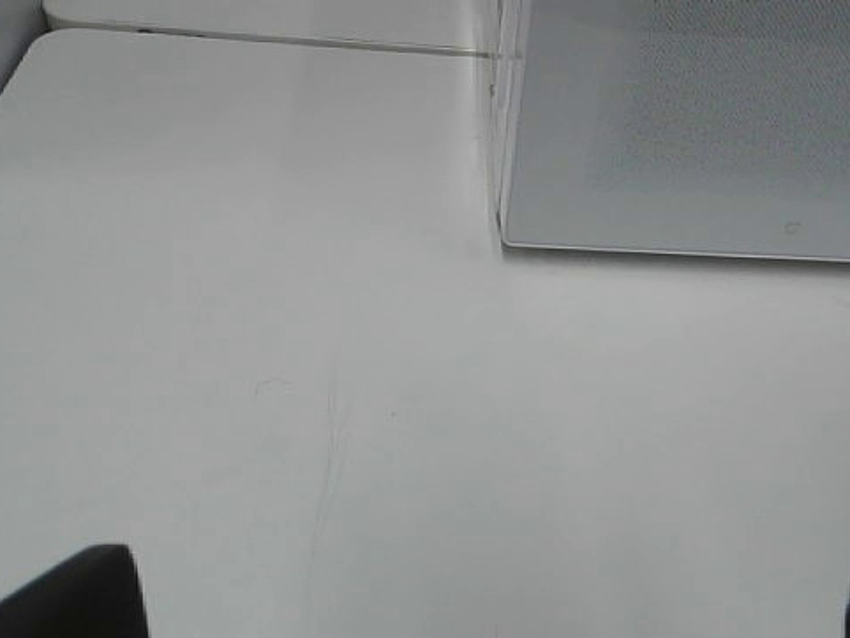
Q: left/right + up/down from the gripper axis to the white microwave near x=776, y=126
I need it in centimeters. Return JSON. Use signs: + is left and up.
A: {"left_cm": -15.1, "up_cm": 3.5}
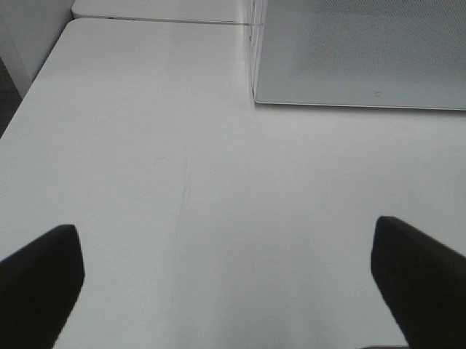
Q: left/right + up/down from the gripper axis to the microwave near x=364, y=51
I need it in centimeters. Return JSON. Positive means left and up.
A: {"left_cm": -17.1, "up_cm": 3.8}
